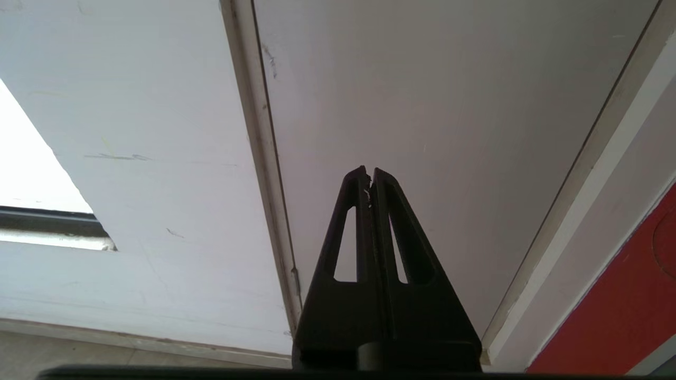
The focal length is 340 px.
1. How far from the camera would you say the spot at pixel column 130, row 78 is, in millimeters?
approximately 530 millimeters
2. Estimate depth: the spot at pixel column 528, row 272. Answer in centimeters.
approximately 73.9 centimeters
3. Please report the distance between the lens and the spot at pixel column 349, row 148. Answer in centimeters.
approximately 59.6 centimeters
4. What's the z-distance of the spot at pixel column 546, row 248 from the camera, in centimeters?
approximately 68.4 centimeters
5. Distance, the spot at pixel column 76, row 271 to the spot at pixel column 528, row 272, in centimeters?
approximately 114.4 centimeters
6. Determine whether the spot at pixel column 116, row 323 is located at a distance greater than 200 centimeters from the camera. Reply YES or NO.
NO
